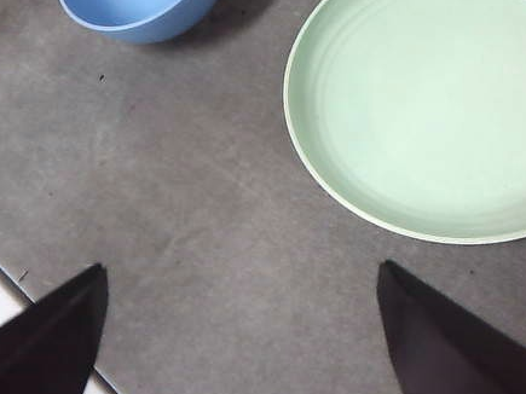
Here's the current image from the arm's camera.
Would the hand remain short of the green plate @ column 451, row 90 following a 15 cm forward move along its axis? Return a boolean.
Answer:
True
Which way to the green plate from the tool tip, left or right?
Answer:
Right
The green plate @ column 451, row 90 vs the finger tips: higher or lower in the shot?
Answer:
Higher
